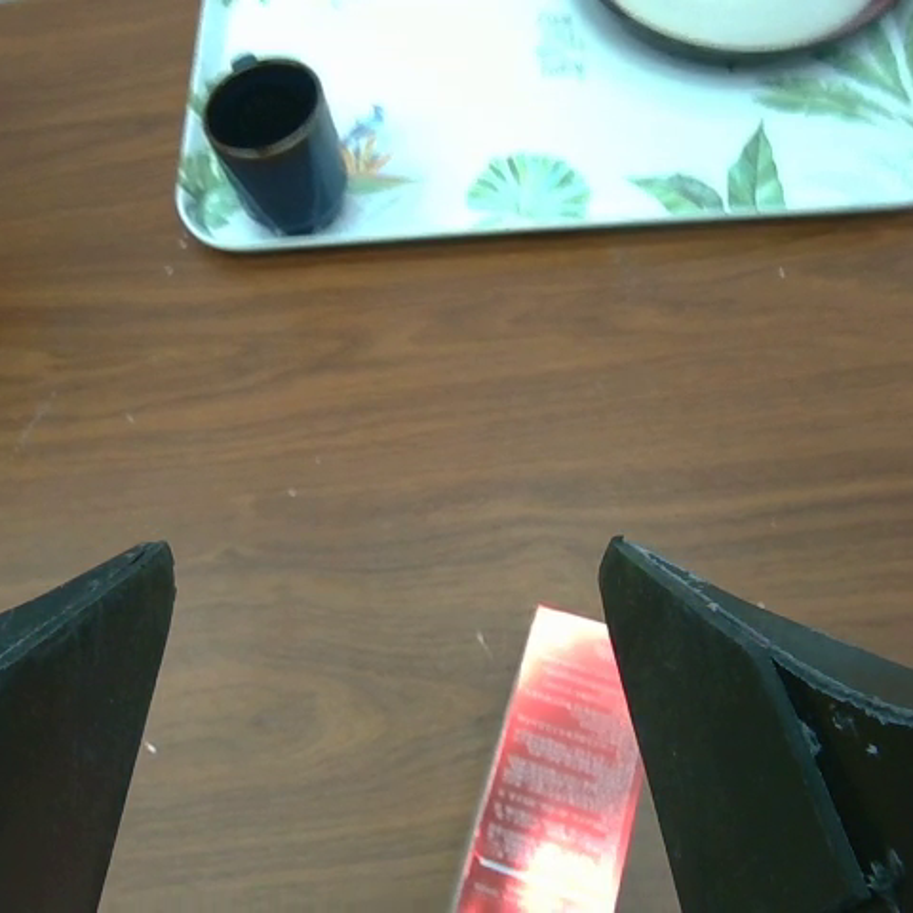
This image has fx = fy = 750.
1. For someone behind the camera facing the same way, is the cup on their left-hand side?
Yes
2. If the cup is the target, is a rightward correction in the camera view the wrong move?
Yes
